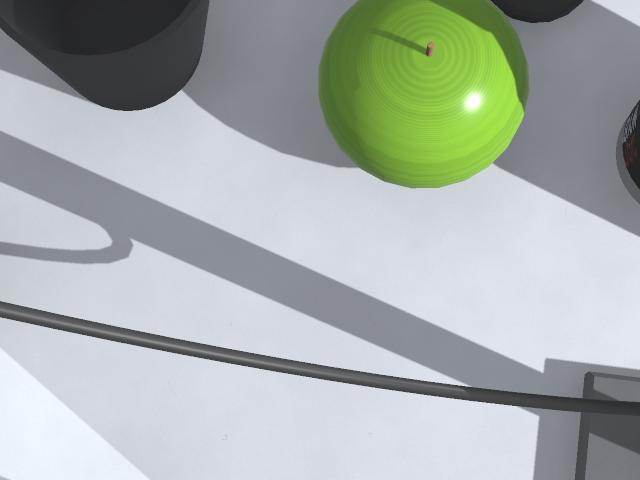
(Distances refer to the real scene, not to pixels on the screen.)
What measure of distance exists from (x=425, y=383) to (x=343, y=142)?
13.0cm

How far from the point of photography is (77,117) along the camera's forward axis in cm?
65.6

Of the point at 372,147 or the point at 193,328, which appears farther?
the point at 193,328

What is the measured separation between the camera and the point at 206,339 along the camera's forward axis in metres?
0.64

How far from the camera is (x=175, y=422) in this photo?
0.63 meters

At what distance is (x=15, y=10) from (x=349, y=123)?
13.4cm

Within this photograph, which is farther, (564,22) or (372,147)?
(564,22)

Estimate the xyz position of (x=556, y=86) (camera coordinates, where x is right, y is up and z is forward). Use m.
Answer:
(0.099, 0.064, 0.657)

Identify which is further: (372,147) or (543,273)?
(543,273)

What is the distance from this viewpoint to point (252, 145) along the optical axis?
65.3cm

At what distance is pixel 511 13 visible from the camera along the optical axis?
25.85 inches

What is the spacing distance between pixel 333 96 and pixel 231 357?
145 mm

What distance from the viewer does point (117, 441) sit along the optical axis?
0.63 meters

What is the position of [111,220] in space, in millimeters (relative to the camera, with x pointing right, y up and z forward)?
(-86, 8, 647)

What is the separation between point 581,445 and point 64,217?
0.23 meters

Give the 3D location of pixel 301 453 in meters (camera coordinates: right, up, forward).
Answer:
(-0.007, -0.086, 0.628)

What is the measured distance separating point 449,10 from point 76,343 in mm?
202

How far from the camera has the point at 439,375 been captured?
2.081 feet

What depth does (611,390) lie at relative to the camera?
0.62 m

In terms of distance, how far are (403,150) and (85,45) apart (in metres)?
0.15

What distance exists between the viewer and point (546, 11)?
65.3 centimetres
